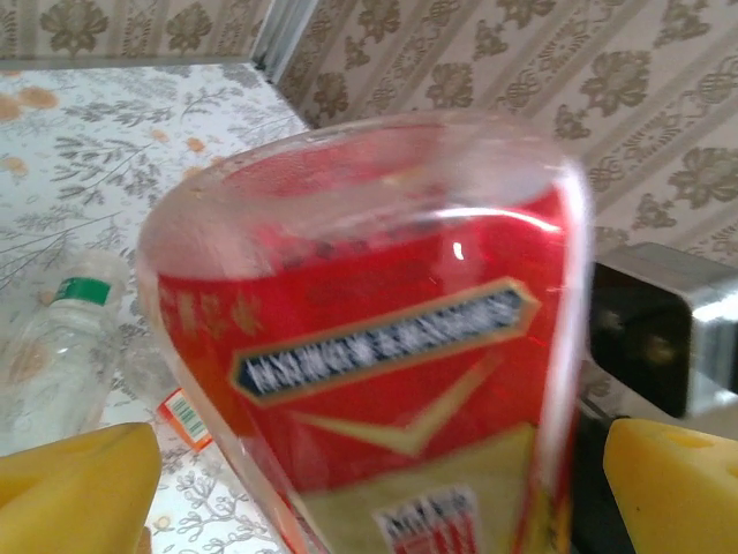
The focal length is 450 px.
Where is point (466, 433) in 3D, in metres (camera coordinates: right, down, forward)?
(0.013, 0.022, 0.063)

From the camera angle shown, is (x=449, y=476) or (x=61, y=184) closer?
(x=449, y=476)

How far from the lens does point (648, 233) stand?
1.699ft

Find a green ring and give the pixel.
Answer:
(83, 290)

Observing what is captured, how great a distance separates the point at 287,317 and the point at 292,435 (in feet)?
0.057

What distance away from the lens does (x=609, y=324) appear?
14.9 centimetres

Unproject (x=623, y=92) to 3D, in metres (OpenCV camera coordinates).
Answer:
(0.270, -0.199, 0.479)

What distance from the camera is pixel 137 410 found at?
319 millimetres

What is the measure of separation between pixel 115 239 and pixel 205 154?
0.521 ft

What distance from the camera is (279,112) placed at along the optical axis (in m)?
0.618

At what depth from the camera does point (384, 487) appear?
2.54 inches

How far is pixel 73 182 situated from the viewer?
38.9 cm

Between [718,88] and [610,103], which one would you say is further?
[610,103]

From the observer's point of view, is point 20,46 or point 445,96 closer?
point 20,46

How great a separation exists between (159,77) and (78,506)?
564mm

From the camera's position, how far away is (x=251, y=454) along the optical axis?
0.061 m

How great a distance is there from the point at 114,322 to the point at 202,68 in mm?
385

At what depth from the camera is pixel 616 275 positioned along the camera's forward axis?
13.8cm
